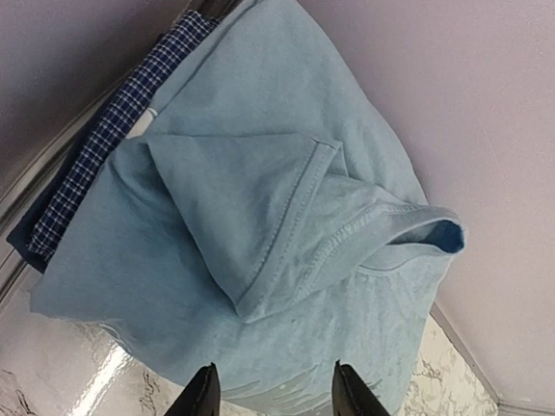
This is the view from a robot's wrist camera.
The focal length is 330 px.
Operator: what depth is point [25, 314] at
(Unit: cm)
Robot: 17.3 cm
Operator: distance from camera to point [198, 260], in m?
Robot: 0.153 m
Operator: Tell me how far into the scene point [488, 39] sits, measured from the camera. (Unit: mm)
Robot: 169 mm
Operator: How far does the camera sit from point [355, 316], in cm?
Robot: 19.8 cm
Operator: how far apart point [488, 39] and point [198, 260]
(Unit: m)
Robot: 0.230 m
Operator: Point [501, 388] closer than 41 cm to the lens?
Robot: no
